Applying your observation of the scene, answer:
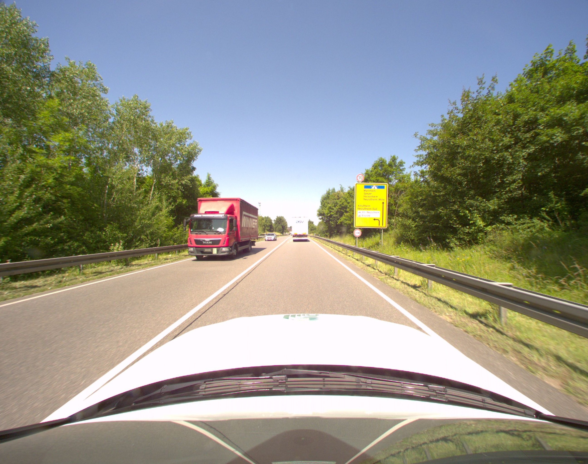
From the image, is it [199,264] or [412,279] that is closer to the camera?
[412,279]

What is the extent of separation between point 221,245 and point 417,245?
11771 millimetres

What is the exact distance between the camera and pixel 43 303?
4.77 metres

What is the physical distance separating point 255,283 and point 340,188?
166ft

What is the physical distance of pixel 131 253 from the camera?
9510 millimetres

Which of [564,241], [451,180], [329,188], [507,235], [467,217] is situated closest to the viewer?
[564,241]

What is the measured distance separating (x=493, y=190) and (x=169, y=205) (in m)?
23.0

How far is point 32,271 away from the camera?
5883 mm

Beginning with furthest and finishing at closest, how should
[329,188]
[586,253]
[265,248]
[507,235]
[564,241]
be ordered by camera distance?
1. [329,188]
2. [265,248]
3. [507,235]
4. [564,241]
5. [586,253]

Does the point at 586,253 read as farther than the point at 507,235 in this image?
No

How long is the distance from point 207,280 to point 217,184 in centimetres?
2606

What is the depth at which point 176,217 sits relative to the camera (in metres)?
22.6

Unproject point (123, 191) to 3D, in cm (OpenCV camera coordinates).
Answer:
(-1102, -246, 1386)

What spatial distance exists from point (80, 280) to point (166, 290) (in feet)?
11.8

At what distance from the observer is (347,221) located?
35.2 meters

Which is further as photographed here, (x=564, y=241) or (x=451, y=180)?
(x=451, y=180)

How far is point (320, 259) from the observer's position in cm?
1213

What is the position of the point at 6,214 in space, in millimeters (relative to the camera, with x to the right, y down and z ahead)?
(-9222, -500, 6945)

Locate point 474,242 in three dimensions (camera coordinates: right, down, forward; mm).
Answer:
(8009, 545, 9994)

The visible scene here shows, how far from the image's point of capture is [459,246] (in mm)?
10526

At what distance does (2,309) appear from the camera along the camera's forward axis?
14.3ft

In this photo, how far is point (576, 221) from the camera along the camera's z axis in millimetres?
7003

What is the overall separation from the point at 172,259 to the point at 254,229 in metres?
6.97
